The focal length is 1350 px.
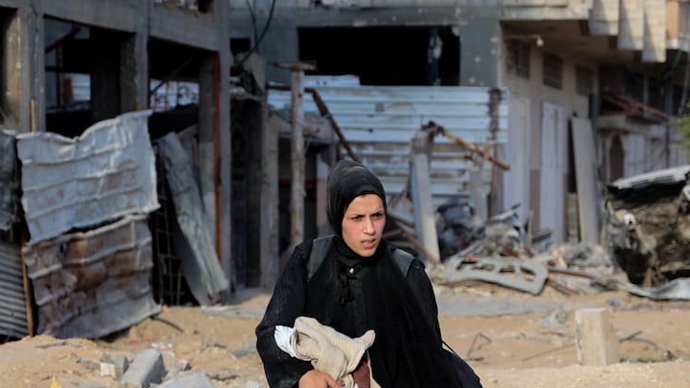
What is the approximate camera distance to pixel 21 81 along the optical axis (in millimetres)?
13550

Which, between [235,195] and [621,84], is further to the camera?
[621,84]

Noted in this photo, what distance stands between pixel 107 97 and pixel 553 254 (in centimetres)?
878

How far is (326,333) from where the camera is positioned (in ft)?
11.8

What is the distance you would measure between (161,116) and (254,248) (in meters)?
2.51

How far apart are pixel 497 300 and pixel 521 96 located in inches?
374

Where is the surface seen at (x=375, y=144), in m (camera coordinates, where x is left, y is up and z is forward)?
(-0.55, 0.88, 24.21)

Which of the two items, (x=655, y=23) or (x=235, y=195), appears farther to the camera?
(x=655, y=23)

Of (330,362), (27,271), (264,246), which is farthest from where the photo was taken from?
(264,246)

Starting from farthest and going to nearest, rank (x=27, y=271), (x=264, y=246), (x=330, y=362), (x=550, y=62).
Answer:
(x=550, y=62) → (x=264, y=246) → (x=27, y=271) → (x=330, y=362)

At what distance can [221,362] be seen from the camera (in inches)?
472

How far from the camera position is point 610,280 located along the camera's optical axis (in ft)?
65.8

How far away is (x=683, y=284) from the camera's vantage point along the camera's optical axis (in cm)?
1940

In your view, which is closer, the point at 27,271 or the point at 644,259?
the point at 27,271

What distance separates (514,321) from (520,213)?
10.9 meters

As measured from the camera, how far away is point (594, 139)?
33.3m

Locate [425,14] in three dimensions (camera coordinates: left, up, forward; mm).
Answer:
(-1531, 3407, 25762)

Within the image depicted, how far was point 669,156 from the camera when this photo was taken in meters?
40.1

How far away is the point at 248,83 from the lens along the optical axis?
62.8ft

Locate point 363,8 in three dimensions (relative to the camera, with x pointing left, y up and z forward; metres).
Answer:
(-0.36, 3.54, 25.91)

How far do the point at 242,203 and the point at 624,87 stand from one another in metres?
18.3

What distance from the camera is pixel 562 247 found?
24128 mm

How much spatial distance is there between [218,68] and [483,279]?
5069 millimetres
